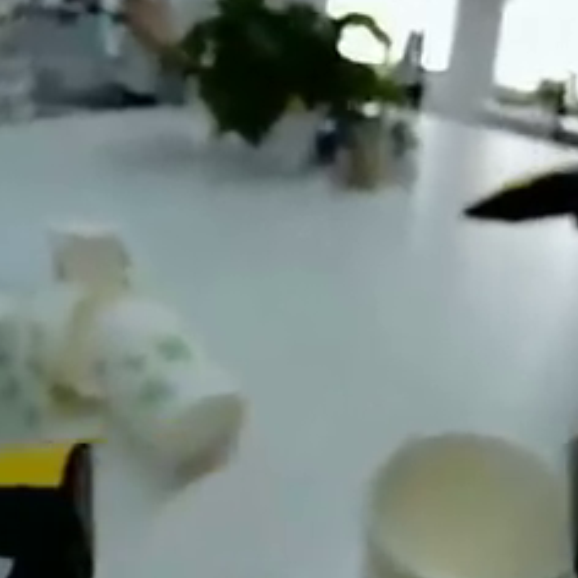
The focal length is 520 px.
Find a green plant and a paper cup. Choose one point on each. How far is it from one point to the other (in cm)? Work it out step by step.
Green plant: pixel (260, 62), depth ~ 73.2 cm
Paper cup: pixel (469, 513), depth ~ 14.0 cm
Offset in the image plane ~ 34.8 cm
Depth offset = 73.2 - 14.0 = 59.2 cm
Total distance = sqrt(offset in the image plane**2 + depth offset**2) = sqrt(34.8**2 + 59.2**2) = 68.7 cm
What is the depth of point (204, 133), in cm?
111.4
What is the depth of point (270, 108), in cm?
78.4
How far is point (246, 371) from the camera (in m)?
0.341
